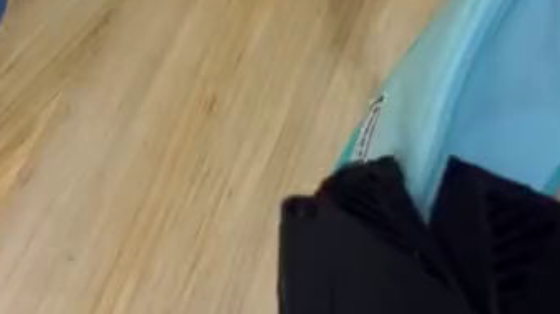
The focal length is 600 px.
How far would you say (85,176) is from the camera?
0.308 metres

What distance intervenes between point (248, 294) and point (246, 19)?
0.149 metres

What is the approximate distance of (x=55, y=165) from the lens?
0.313 m

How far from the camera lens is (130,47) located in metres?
0.334

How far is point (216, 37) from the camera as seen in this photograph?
328 millimetres

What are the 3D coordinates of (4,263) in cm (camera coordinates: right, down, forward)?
(-13.5, 5.2, 29.6)

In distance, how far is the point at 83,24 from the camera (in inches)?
13.57

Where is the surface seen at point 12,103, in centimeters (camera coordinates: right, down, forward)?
(-14.8, -2.9, 33.1)

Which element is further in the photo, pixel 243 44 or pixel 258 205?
pixel 243 44

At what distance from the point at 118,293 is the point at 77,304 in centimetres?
2.0

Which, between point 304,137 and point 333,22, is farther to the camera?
point 333,22

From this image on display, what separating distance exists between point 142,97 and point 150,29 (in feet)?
0.142

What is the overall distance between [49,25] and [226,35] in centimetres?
10.9

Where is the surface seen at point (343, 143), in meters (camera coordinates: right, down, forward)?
(0.031, -0.007, 0.294)

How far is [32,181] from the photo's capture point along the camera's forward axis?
31.1cm

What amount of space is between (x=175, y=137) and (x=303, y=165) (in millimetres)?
68

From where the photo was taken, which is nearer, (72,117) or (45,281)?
(45,281)

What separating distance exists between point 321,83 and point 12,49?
0.182 meters

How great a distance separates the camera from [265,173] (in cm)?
29.4

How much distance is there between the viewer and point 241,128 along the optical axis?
0.305 meters

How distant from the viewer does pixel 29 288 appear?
0.290 m
